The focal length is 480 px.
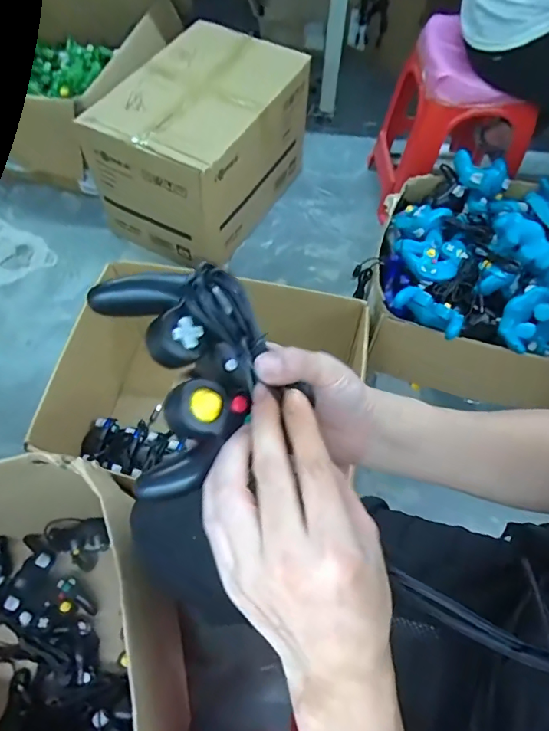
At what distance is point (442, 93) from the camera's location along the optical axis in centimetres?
119.5

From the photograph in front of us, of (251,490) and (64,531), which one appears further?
(64,531)

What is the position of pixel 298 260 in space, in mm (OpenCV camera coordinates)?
(73, -318, 1438)

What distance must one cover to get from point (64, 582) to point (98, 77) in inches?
60.09

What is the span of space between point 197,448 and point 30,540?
3.191 feet

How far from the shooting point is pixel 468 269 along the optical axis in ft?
3.388

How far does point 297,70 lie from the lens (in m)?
1.325

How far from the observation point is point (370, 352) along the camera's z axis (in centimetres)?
113.6

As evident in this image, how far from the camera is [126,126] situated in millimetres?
1222

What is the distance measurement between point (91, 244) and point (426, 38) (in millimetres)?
1127

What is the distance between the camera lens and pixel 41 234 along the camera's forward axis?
1.531 m

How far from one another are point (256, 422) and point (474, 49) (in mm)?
1215

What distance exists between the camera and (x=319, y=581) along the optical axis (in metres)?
0.229

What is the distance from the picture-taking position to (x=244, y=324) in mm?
301

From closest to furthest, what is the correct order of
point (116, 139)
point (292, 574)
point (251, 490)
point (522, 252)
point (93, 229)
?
point (292, 574)
point (251, 490)
point (522, 252)
point (116, 139)
point (93, 229)

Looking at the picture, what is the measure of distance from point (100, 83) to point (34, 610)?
1.538m

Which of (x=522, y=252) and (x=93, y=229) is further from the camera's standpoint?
(x=93, y=229)

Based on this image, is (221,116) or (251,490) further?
(221,116)

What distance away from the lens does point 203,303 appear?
0.955ft

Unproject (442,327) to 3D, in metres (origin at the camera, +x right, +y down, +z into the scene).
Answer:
(0.345, -0.078, 0.982)

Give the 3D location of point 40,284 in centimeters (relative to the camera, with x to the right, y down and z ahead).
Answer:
(-72.4, -25.0, 147.4)

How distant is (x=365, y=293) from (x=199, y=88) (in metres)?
0.740

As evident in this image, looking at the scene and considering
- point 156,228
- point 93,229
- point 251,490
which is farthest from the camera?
point 93,229
